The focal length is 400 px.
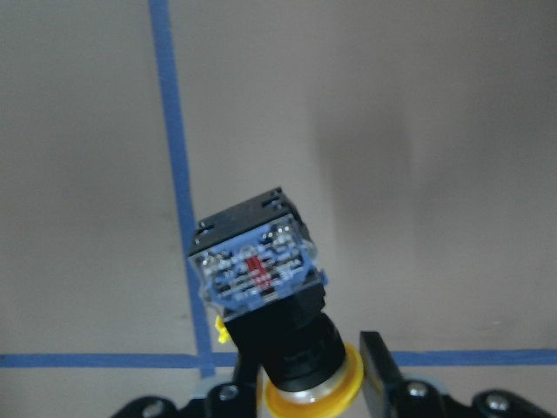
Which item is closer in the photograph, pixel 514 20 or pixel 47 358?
pixel 514 20

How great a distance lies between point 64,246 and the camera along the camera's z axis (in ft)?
0.778

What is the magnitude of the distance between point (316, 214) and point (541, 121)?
118mm

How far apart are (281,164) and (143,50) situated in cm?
9.2

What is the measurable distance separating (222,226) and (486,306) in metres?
0.165

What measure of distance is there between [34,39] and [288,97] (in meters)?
0.138

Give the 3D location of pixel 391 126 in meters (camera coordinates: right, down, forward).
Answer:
(0.056, -0.042, 0.202)

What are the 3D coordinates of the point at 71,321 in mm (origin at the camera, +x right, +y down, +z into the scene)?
(-128, 68, 248)

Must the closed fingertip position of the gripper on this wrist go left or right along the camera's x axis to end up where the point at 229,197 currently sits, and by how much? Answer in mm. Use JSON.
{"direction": "left", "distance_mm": 39}

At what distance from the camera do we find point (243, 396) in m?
0.111

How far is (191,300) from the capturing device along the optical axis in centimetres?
23.6

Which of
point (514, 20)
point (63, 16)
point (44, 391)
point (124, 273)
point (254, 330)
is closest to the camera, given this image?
point (254, 330)

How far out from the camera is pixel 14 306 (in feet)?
0.822

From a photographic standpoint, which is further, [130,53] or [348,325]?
[348,325]

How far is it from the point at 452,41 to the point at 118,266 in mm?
213

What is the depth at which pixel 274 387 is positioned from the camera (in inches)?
5.38

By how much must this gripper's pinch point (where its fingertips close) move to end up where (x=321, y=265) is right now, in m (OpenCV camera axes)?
(0.011, -0.028, 0.061)

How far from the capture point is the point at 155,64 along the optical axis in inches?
8.18

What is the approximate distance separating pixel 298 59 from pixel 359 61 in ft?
0.099

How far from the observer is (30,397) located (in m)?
0.265

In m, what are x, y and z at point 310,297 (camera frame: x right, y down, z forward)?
(0.009, 0.026, 0.119)

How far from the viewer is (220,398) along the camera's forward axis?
110 millimetres

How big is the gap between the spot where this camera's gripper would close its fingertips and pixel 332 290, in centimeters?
6.8

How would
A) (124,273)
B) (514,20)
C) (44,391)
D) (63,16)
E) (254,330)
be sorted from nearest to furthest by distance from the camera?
(254,330)
(514,20)
(63,16)
(124,273)
(44,391)

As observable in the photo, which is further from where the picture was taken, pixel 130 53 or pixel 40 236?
pixel 40 236

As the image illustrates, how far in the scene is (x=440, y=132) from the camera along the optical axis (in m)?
0.200

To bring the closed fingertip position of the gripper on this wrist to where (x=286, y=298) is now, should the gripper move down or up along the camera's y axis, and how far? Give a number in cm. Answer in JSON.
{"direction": "up", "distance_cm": 3.2}
